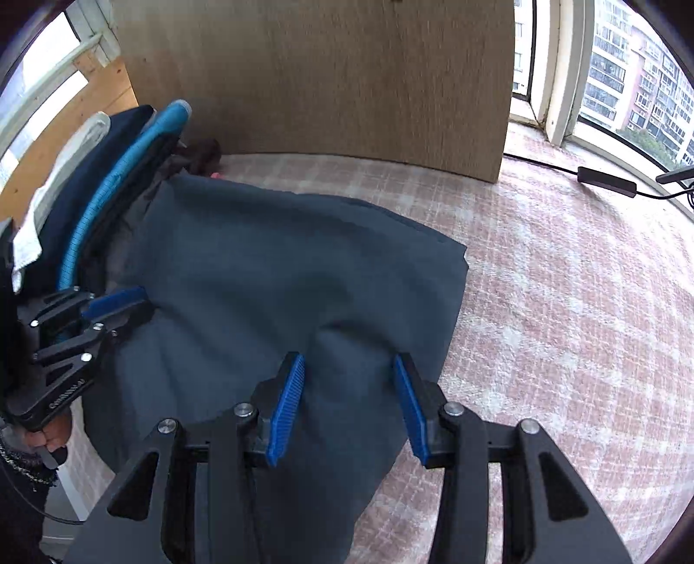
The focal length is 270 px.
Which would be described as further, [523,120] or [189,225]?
[523,120]

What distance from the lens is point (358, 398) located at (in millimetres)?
120

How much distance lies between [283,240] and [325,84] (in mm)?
141

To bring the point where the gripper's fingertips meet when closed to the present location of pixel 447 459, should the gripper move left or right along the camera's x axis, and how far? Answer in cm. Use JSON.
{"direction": "right", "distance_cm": 2.8}

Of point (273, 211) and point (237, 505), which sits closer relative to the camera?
point (237, 505)

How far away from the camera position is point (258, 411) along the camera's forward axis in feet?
0.247

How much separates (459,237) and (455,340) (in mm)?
75

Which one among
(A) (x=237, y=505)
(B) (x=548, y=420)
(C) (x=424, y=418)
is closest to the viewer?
(A) (x=237, y=505)

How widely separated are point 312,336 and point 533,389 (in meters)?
0.135

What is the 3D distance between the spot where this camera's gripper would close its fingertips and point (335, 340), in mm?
14

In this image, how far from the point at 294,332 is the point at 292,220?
7.0 centimetres

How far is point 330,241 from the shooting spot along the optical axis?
151 millimetres

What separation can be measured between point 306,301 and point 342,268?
0.026 meters

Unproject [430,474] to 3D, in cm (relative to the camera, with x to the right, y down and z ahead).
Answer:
(4.6, 10.4, 11.9)

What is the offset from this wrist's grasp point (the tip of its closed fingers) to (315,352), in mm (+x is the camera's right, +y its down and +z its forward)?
(-18, -5, 2)

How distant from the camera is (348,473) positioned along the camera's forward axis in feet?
0.353

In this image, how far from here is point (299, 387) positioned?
0.111 meters

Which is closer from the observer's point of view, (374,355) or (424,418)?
(424,418)

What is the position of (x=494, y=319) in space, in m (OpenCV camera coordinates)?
(0.092, 0.019, 0.149)

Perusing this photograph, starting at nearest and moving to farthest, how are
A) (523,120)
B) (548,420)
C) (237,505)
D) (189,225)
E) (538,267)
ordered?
(237,505)
(548,420)
(538,267)
(189,225)
(523,120)

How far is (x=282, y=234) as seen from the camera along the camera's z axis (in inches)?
6.36

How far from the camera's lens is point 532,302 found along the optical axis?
147mm

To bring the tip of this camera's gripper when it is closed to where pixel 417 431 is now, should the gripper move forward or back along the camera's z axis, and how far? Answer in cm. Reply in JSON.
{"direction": "back", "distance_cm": 5.5}

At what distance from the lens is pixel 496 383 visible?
0.132 m

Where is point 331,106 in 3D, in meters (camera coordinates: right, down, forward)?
(-0.014, -0.157, 0.189)

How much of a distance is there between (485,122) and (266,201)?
0.553 ft

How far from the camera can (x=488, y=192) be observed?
0.190m
